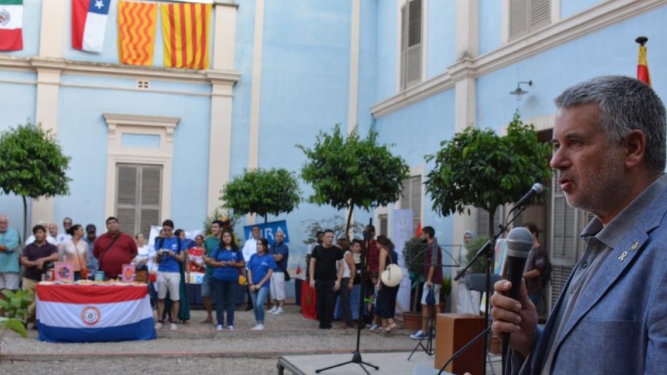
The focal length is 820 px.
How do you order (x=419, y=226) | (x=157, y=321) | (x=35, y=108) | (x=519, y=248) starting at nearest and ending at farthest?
(x=519, y=248) < (x=157, y=321) < (x=419, y=226) < (x=35, y=108)

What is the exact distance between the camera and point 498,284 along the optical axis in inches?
87.4

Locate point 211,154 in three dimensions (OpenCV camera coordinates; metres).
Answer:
(-3.16, -0.86, 21.25)

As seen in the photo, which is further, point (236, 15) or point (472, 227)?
point (236, 15)

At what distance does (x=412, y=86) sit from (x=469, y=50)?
10.7ft

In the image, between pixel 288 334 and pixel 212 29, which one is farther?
pixel 212 29

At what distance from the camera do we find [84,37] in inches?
803

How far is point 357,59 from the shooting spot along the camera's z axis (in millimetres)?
22254

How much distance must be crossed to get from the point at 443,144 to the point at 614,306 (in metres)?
10.5

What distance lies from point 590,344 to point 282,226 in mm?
16201

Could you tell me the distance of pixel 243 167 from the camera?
70.5ft

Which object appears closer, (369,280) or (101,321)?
(101,321)

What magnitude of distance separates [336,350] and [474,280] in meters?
3.34

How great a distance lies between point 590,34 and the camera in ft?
40.1

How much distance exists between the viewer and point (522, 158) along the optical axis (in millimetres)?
11137

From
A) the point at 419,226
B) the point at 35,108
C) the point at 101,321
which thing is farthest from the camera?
the point at 35,108

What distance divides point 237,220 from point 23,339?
912 centimetres

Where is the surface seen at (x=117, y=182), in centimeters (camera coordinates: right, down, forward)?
(-544, -14, 2065)

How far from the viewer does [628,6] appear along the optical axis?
37.1 feet

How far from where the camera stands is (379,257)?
14469mm

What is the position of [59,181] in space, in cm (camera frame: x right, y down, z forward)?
(-614, -13, 1837)

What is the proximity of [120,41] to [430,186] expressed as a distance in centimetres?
1165

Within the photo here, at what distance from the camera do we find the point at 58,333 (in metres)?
11.8
